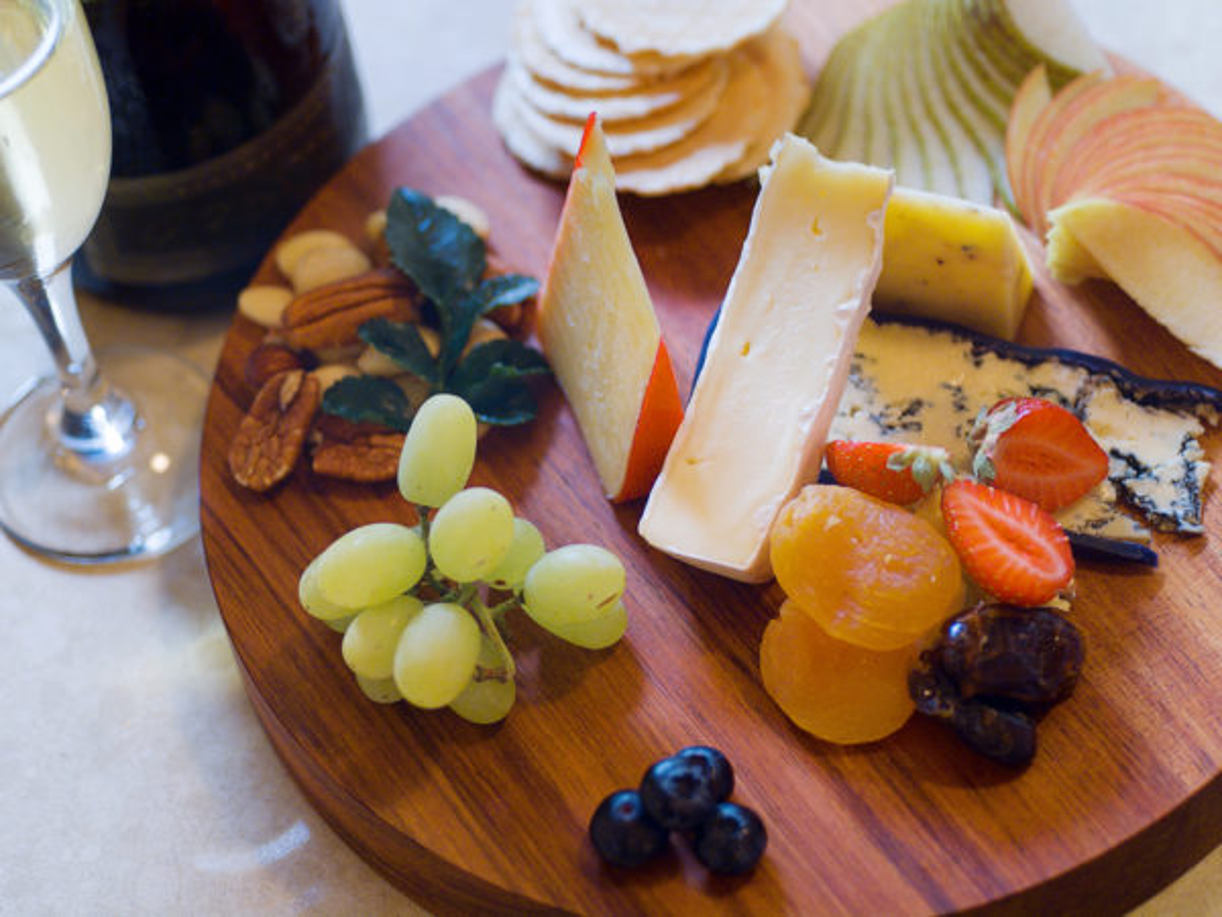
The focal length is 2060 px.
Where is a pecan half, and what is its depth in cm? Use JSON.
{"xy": [349, 308], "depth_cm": 55.9}
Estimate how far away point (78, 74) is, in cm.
47.8
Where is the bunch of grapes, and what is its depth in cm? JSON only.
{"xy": [453, 583], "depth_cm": 50.0}
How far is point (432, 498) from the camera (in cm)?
48.6
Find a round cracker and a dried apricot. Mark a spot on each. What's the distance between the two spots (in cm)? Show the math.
Round cracker: at (620, 102), depth ≈ 57.8 cm
Dried apricot: at (864, 567), depth ≈ 47.2 cm
Difference across the image ≈ 13.7 cm
Depth difference = 57.8 - 47.2 = 10.6 cm
Distance = √(difference across the image² + depth difference²) = √(13.7² + 10.6²) = 17.3 cm
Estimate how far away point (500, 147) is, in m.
0.612
